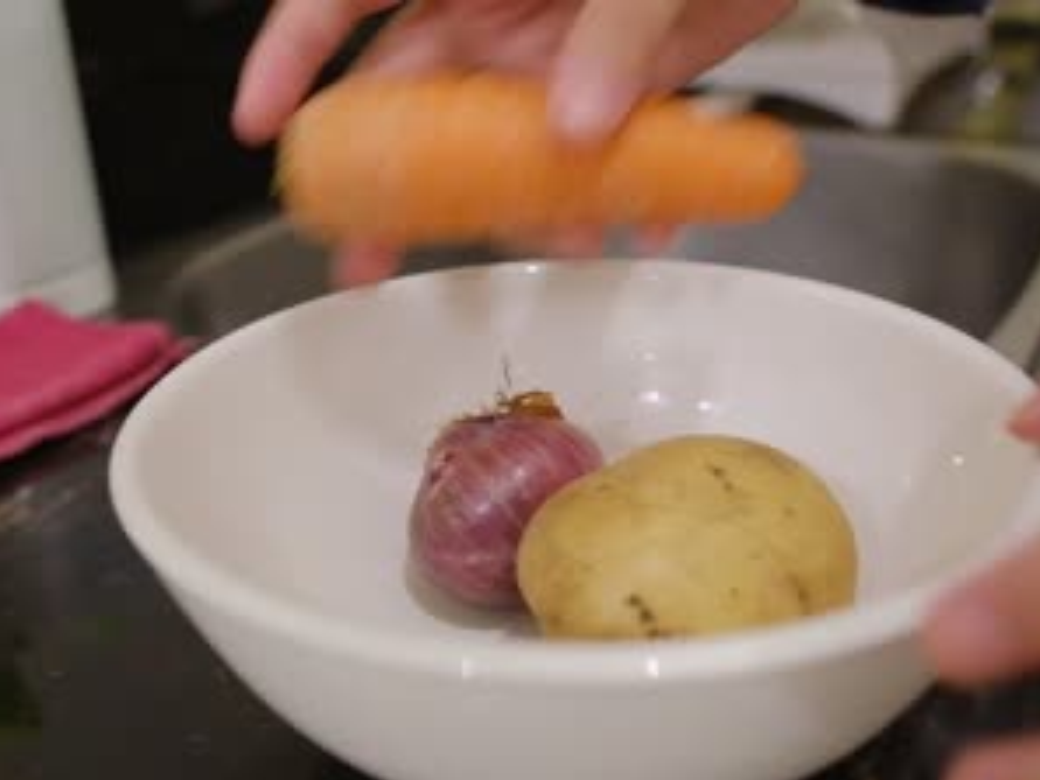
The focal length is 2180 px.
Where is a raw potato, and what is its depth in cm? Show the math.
Pixel: (688, 543)
Edge pixels: (520, 564), (849, 526)
Apparent size = sqrt((849 - 520)^2 + (564 - 526)^2) = 331 px
Physical size: about 7.4 cm
Depth = focal length * physical size / apparent size = 2180 * 7.4 / 331 = 48.7 cm
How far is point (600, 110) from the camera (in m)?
0.528
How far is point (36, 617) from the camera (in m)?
0.595
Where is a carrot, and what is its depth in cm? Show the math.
Pixel: (516, 166)
Edge pixels: (278, 166), (803, 166)
Apparent size = 803 - 278 = 525 px
Physical size: about 13.2 cm
Depth = focal length * physical size / apparent size = 2180 * 13.2 / 525 = 54.8 cm
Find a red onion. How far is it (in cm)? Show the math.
Pixel: (491, 494)
Edge pixels: (435, 585), (551, 396)
Apparent size = sqrt((551 - 435)^2 + (585 - 396)^2) = 222 px
Physical size: about 5.5 cm
Depth = focal length * physical size / apparent size = 2180 * 5.5 / 222 = 54.0 cm
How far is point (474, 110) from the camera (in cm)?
54.1
